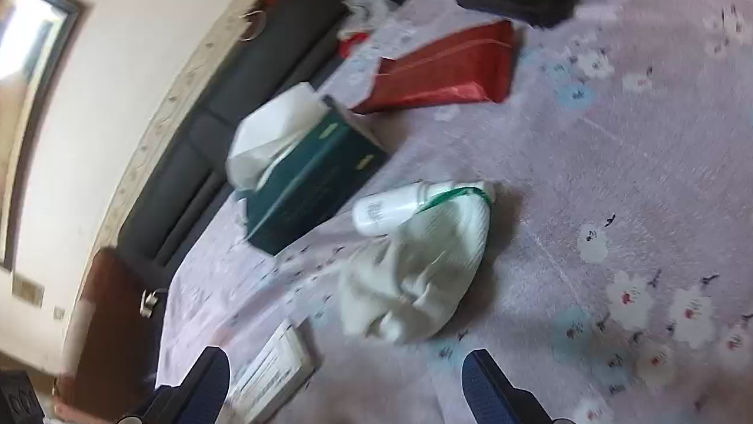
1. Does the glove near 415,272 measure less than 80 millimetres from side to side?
yes
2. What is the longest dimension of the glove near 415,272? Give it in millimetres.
Probably 90 millimetres.
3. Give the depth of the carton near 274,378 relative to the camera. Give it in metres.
The camera is 0.264 metres from the carton near 274,378.
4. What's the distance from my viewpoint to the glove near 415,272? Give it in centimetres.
Approximately 16.7 centimetres.
